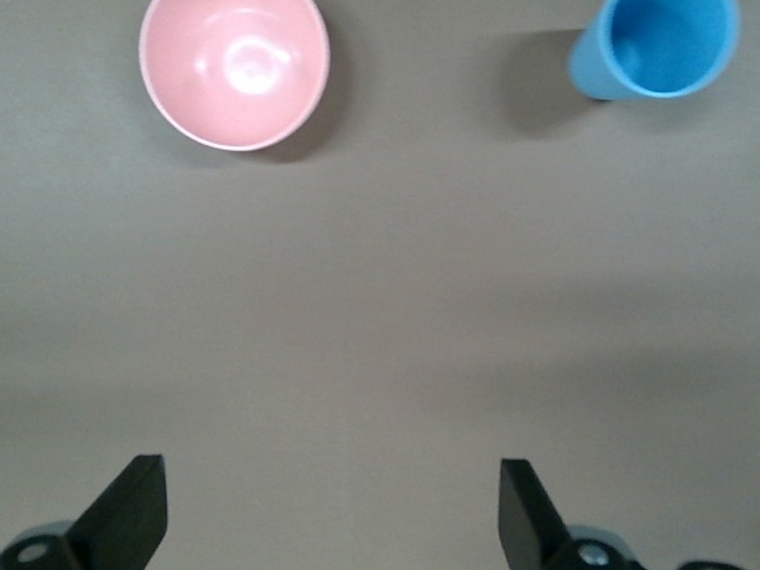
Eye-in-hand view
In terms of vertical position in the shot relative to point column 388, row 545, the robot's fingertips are further up.
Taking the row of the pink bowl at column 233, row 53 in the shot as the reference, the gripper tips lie below it.
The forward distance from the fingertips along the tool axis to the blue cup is 27.5 cm.
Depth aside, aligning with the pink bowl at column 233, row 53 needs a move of 9.9 cm to the left and 19.2 cm up.
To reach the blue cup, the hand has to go right.
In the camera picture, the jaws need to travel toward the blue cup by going up.
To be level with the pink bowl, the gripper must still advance 30.8 cm.
